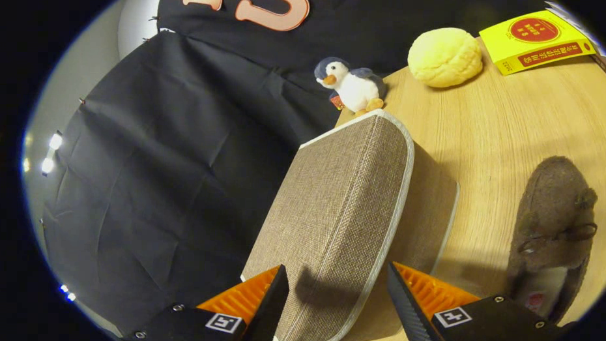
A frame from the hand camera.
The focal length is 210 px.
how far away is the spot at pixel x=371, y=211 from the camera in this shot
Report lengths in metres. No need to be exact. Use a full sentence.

The spot at pixel x=371, y=211 is at a depth of 0.14 metres.

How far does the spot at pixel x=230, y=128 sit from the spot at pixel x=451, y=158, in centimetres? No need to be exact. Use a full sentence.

Measured point to point, the spot at pixel x=451, y=158 and the spot at pixel x=230, y=128 are 89 centimetres apart.

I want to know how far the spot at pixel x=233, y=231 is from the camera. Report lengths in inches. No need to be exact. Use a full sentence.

The spot at pixel x=233, y=231 lies at roughly 33 inches from the camera.

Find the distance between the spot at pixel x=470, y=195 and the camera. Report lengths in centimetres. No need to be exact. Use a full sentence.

In this image, the depth of the spot at pixel x=470, y=195 is roughly 22 centimetres.

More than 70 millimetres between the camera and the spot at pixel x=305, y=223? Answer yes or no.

yes

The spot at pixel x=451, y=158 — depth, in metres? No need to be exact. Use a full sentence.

From the lens, the spot at pixel x=451, y=158 is about 0.28 metres away.

